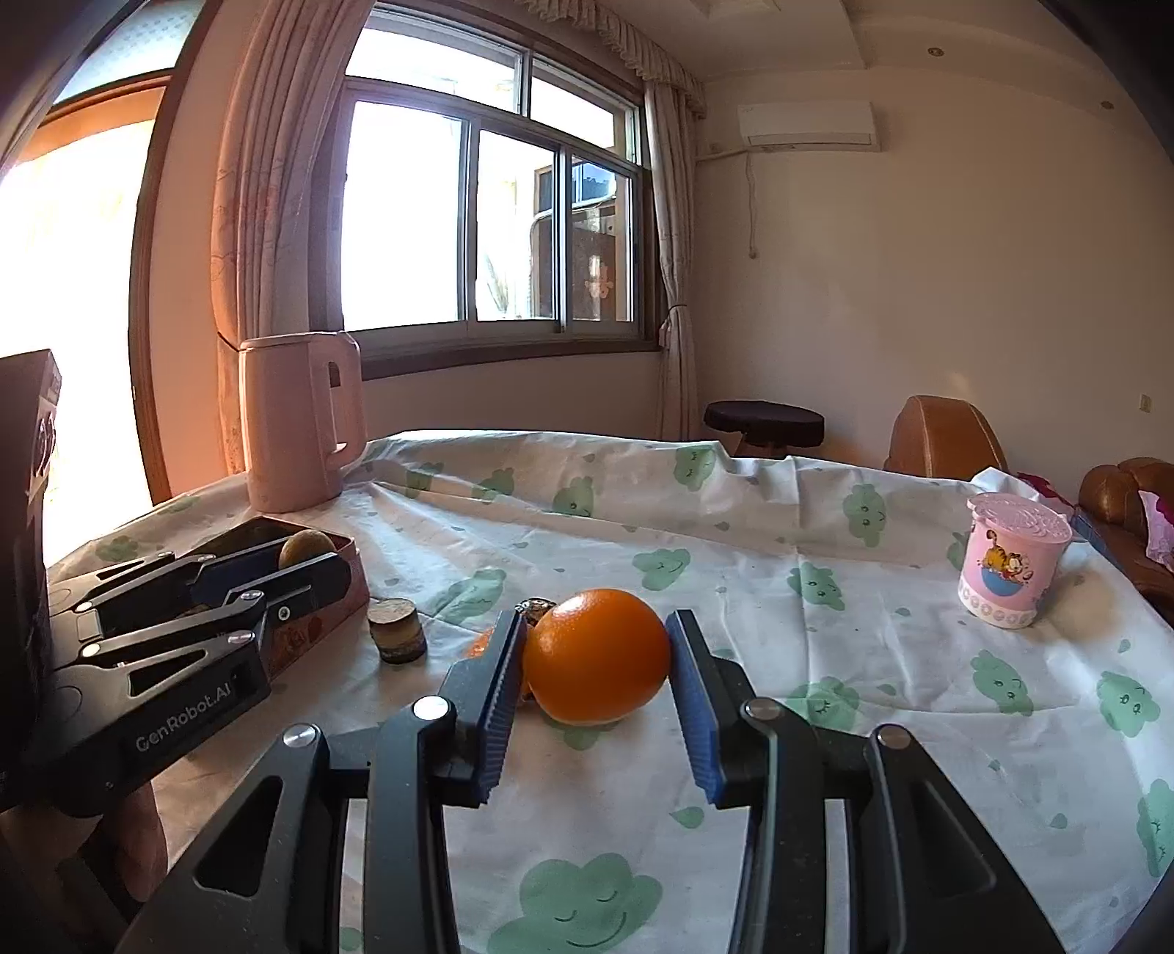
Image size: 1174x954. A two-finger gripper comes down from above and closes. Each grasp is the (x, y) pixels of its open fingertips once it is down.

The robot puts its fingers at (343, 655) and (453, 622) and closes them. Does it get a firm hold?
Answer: Yes

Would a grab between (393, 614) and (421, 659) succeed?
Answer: Yes

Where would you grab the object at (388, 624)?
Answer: [[359, 648], [438, 627]]

